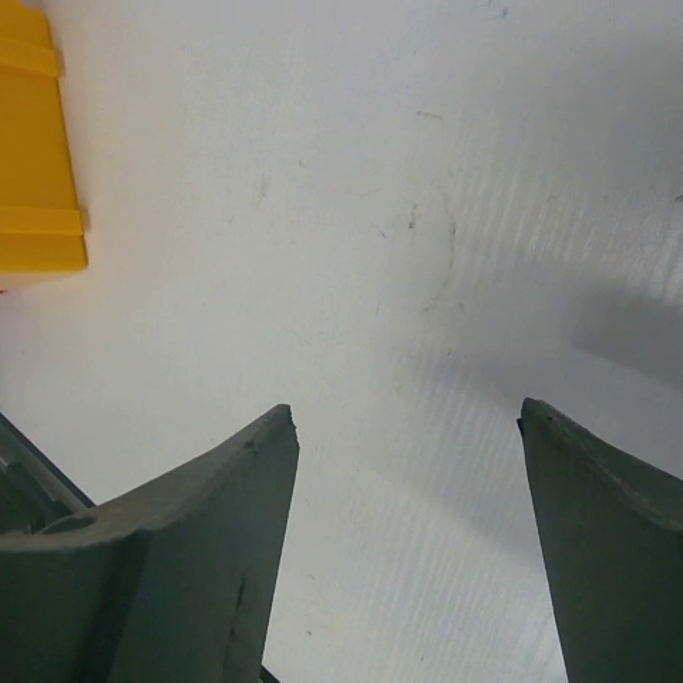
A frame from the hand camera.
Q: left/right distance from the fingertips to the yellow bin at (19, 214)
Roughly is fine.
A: That's 21cm to the left.
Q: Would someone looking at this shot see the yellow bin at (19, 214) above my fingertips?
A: Yes.
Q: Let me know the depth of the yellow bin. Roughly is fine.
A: Its depth is about 30cm.
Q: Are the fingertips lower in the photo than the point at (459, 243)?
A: Yes.
